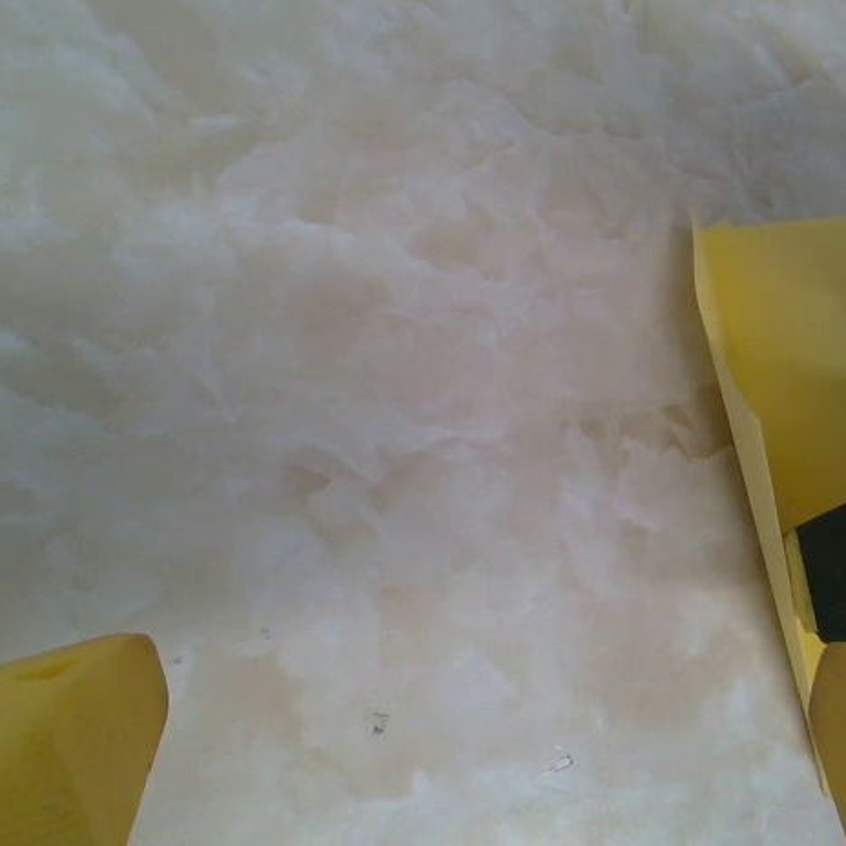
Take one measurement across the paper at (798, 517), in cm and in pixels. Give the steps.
Actual span ≈ 16.9 cm
Edges: (798, 223), (798, 688)
Span in pixels = 688 - 223 = 465 px
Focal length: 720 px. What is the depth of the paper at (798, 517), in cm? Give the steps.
Depth = focal length · actual span / span in pixels = 720 · 16.9 / 465 = 26.2 cm
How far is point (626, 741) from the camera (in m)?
0.217
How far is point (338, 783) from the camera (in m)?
0.180
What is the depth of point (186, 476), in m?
0.182
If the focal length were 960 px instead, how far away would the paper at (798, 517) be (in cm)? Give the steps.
Depth = focal length · actual span / span in pixels = 960 · 16.9 / 465 = 34.9 cm
